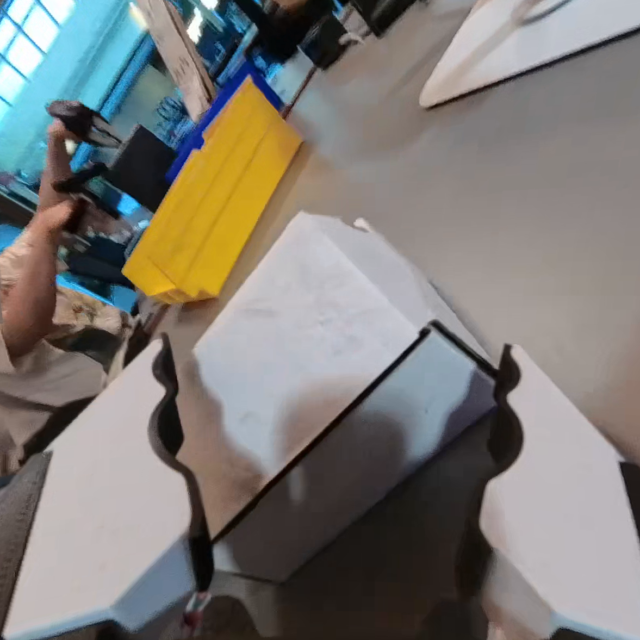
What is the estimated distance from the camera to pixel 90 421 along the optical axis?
94 mm

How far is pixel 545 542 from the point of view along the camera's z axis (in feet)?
0.21

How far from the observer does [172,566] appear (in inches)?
2.50

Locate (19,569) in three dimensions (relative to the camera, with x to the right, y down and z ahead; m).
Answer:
(-0.044, 0.037, 0.062)

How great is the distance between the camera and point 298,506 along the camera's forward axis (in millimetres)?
166

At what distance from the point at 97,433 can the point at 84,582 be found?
3.5 centimetres

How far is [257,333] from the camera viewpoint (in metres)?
0.15

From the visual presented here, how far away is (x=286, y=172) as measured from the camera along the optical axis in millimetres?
659

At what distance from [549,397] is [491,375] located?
0.05 metres

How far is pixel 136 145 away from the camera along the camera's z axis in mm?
1155

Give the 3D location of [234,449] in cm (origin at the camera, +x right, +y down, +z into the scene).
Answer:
(-3.2, 5.0, 16.0)

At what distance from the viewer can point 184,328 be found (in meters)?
0.66

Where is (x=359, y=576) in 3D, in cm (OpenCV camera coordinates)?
(1.7, 11.1, 17.4)

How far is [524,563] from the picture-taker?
6.1 centimetres
